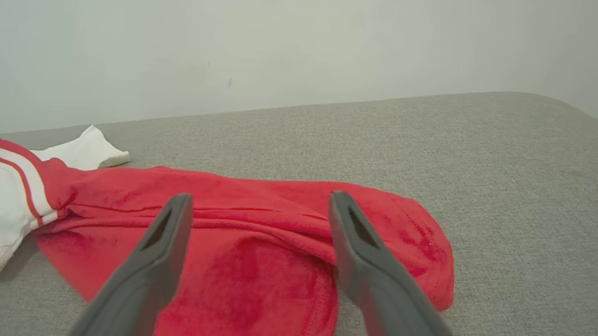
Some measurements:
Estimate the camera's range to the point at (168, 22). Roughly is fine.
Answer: It's about 59cm away.
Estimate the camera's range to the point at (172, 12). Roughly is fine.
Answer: It's about 58cm away.
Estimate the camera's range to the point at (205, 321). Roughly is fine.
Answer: It's about 18cm away.
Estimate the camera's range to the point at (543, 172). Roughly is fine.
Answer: It's about 30cm away.
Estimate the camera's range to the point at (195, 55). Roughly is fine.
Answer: It's about 62cm away.
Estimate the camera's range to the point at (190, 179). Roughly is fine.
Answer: It's about 23cm away.
